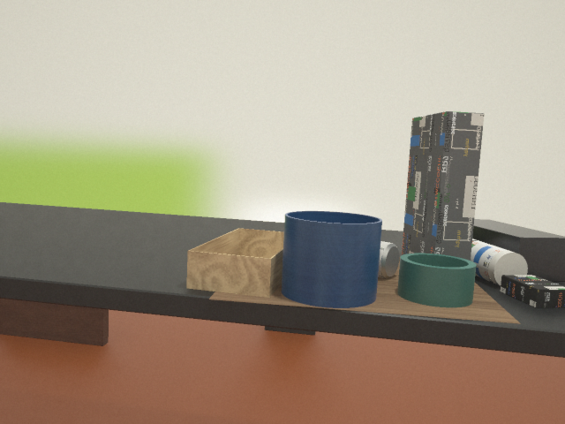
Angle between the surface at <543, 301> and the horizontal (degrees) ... 90°
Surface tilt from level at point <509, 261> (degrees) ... 90°
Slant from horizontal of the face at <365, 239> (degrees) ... 90°
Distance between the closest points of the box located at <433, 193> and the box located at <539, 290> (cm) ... 4 centimeters
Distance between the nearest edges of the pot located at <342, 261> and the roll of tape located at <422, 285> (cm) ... 3 centimeters
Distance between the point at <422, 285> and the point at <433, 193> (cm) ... 16 centimeters
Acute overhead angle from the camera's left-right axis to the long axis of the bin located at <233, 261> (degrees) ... 77°
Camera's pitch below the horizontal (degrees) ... 7°
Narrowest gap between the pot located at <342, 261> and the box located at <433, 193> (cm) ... 11 centimeters
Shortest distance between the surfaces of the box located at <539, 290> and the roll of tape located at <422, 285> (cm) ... 6 centimeters
